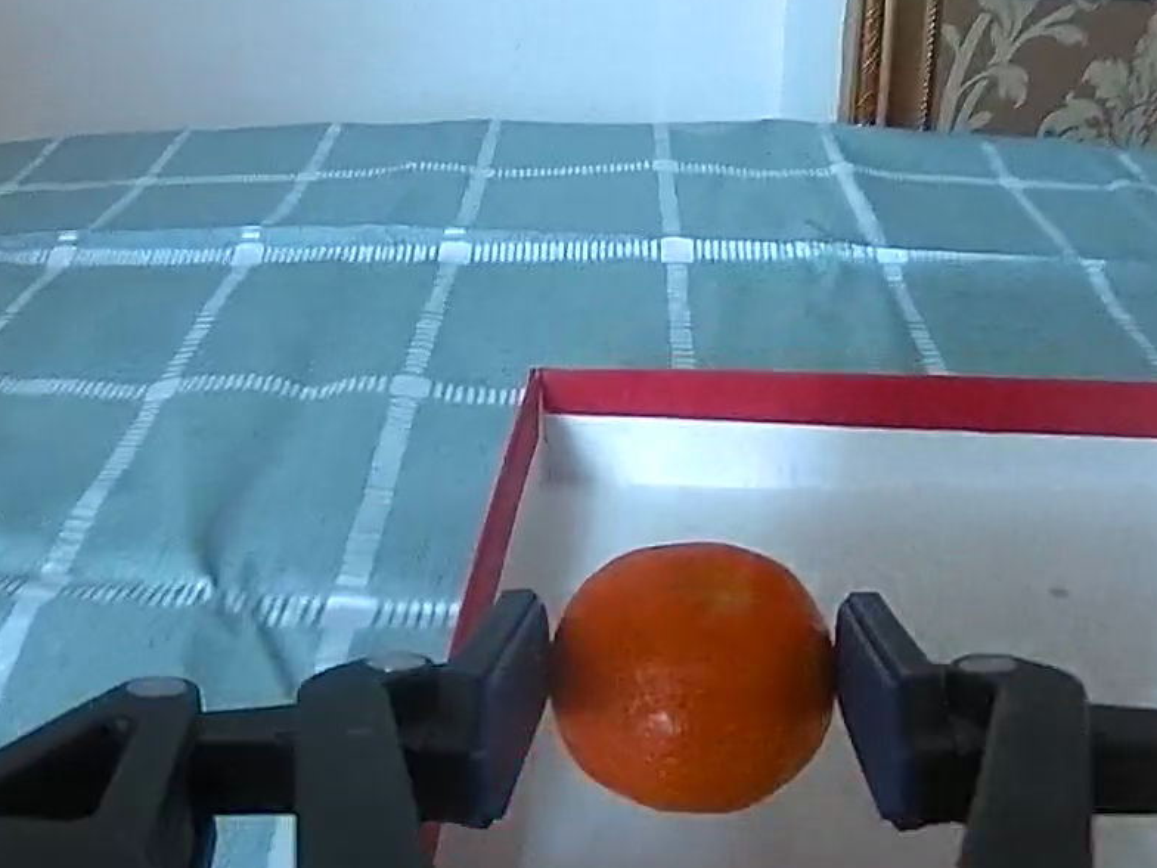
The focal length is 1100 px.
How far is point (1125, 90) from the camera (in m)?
0.904
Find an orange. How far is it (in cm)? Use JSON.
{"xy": [689, 654], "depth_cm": 13.4}
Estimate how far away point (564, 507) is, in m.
0.295
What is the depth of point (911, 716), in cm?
10.6
